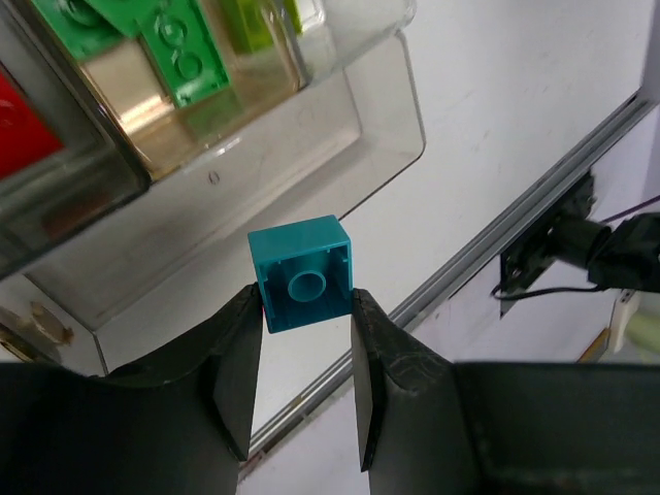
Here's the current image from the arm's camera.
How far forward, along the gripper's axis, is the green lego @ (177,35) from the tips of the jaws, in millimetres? about 122 millimetres
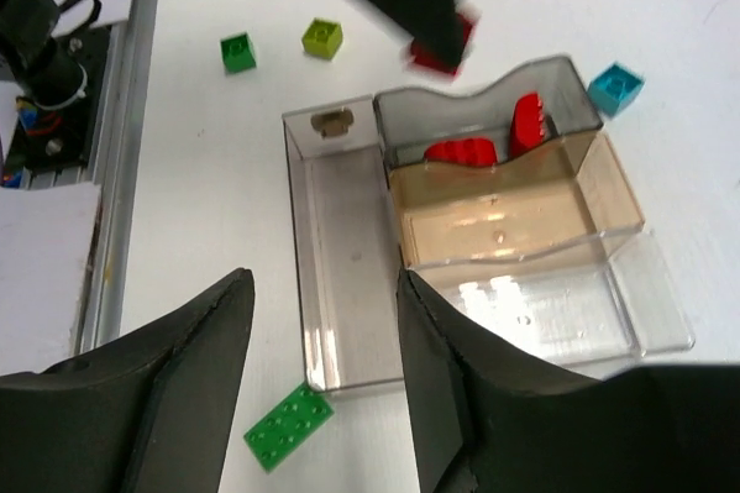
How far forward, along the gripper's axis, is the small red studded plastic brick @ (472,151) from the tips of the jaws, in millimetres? about 227 millimetres
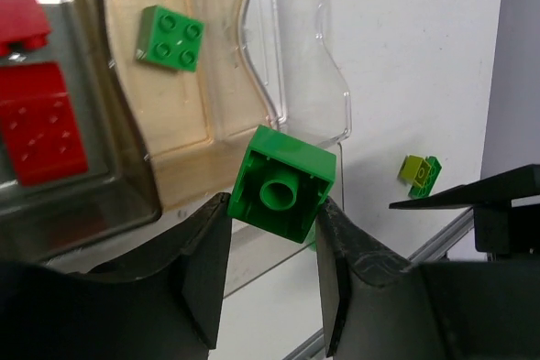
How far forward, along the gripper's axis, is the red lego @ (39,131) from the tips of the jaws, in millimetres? about 41 millimetres
